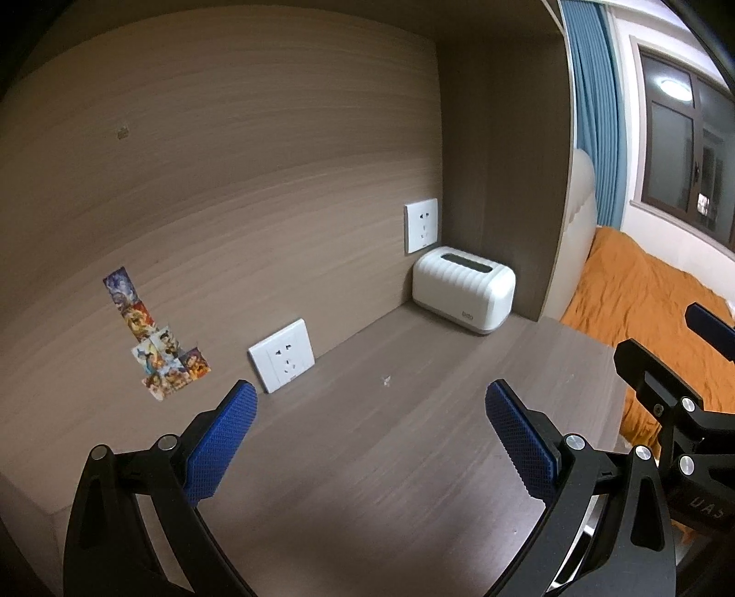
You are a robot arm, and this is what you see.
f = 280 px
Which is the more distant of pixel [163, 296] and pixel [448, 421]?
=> pixel [448, 421]
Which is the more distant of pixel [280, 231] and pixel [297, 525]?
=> pixel [280, 231]
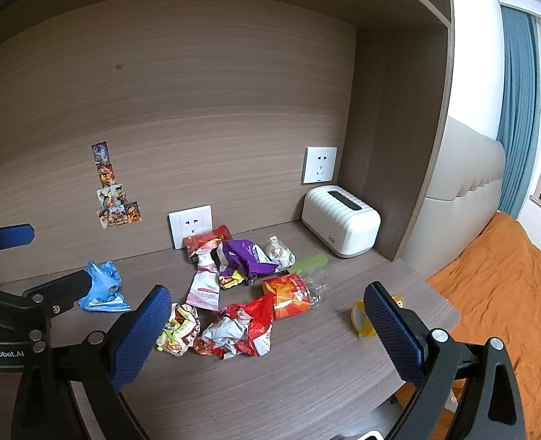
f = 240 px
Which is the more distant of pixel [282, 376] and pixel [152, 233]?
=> pixel [152, 233]
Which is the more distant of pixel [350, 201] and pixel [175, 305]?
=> pixel [350, 201]
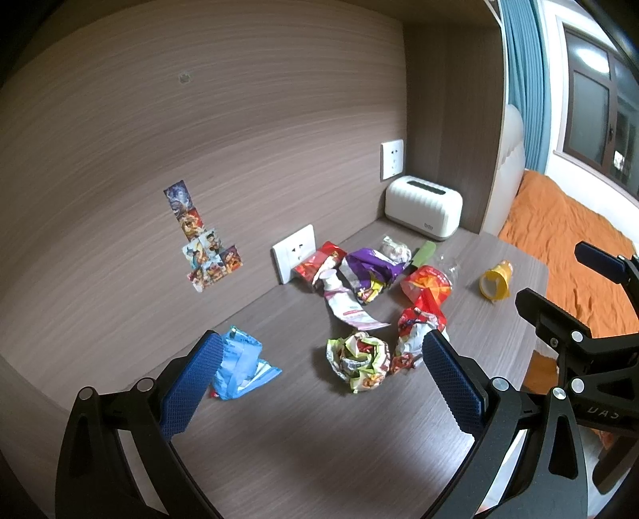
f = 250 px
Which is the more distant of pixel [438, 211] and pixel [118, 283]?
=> pixel [438, 211]
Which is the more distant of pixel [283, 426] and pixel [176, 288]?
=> pixel [176, 288]
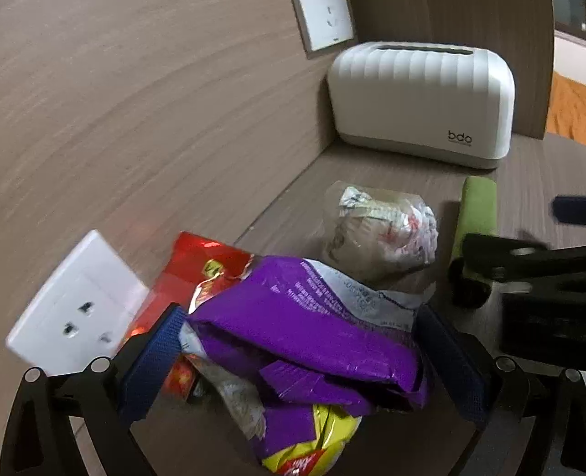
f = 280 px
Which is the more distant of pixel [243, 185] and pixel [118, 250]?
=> pixel [243, 185]
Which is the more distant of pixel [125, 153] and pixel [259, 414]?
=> pixel [125, 153]
